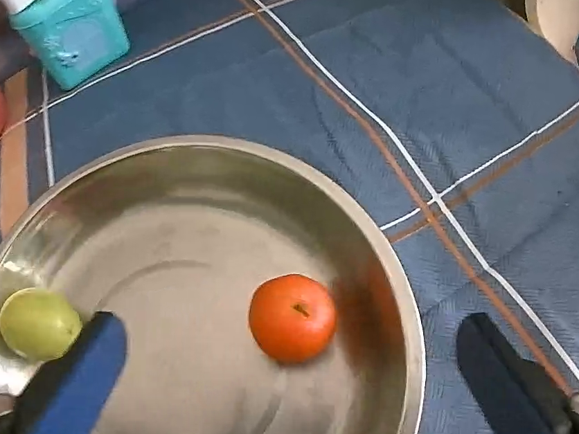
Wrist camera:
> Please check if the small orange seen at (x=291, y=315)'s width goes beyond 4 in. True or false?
False.
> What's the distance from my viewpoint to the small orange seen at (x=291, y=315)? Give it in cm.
Around 17.1 cm.
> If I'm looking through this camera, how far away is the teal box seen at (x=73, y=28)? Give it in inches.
Around 10.7 in.
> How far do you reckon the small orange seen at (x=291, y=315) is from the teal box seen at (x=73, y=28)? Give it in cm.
Around 26.0 cm.
